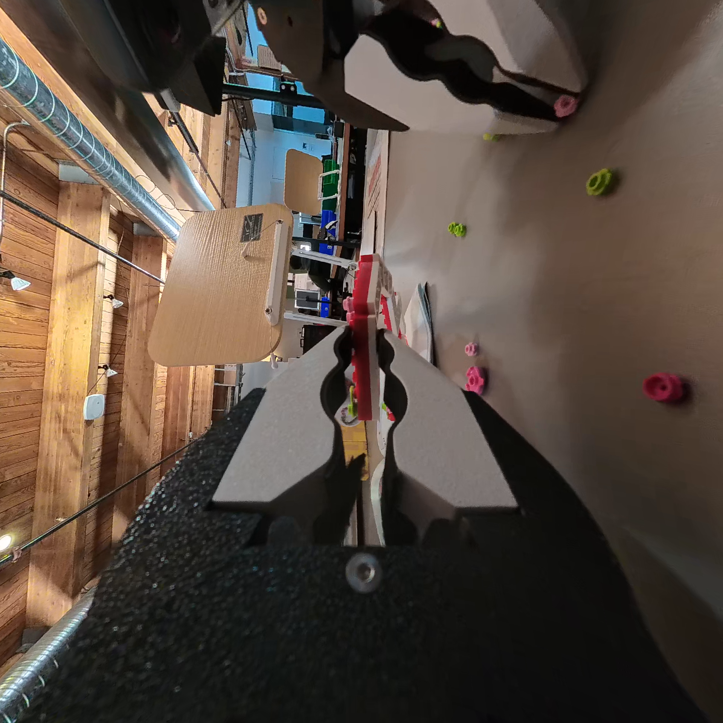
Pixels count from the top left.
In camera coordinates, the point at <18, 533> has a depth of 277 cm.
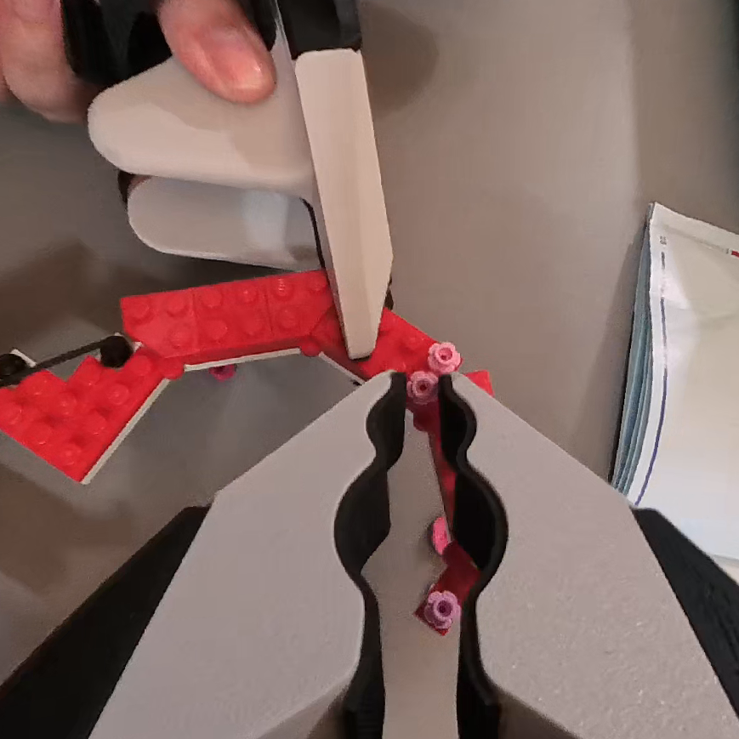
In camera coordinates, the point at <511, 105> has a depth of 26 cm.
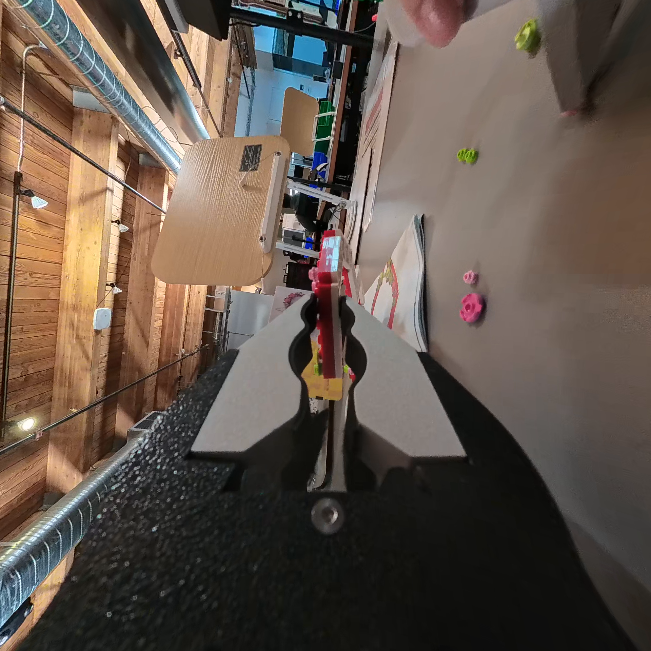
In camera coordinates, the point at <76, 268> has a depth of 302 cm.
